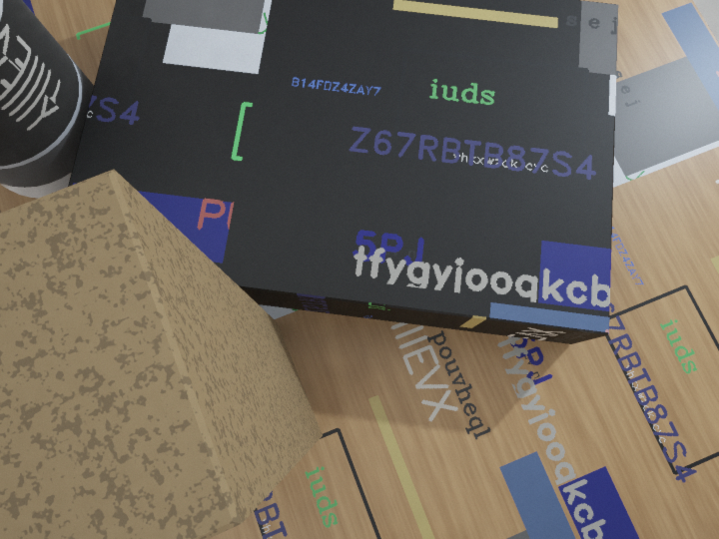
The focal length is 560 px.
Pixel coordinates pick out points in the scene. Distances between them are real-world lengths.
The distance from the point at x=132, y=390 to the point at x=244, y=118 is 7.2 inches.
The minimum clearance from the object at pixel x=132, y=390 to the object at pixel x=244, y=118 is 0.3 inches.
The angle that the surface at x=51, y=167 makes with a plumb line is 0 degrees.
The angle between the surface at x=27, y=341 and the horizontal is 0 degrees.
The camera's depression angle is 77 degrees.
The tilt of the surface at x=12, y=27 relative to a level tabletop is 90 degrees.
